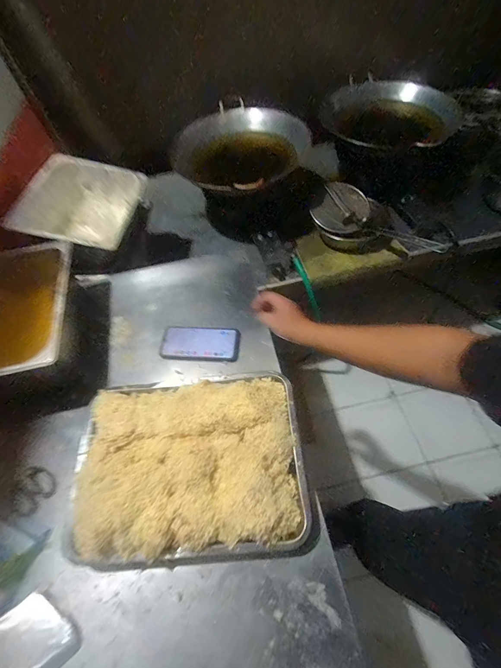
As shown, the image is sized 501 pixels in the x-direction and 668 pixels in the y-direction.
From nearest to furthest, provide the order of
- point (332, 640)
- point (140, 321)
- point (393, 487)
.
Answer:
point (332, 640) < point (140, 321) < point (393, 487)

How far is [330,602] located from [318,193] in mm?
1077

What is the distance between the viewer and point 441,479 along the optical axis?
1.21m

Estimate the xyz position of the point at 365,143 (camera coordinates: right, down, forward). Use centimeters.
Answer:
(35.1, -58.3, 95.5)

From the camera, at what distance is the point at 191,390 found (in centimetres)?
57.3

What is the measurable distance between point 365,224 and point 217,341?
0.66 meters

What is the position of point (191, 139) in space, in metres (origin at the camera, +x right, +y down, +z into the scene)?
(-0.196, -0.647, 1.040)

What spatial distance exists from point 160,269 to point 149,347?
227 mm

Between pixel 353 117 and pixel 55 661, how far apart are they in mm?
1299

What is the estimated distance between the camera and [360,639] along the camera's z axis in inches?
16.79

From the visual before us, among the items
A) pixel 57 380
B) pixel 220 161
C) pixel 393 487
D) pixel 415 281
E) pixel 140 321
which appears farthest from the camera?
pixel 393 487

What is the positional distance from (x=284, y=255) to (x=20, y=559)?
92.9 centimetres

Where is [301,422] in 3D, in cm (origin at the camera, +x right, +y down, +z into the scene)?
(22.0, 38.4, 135.5)

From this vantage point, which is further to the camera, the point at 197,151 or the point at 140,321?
the point at 197,151

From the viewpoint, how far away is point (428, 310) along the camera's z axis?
3.257 ft

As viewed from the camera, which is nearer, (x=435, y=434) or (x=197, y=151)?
(x=197, y=151)

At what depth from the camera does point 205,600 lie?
46.5 centimetres

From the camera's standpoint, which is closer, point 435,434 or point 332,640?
point 332,640

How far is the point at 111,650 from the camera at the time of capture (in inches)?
17.25

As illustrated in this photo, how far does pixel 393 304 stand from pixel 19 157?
44.41 inches

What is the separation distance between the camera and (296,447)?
0.52m

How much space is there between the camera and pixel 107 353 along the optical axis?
711mm

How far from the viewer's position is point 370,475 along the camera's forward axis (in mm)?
1260
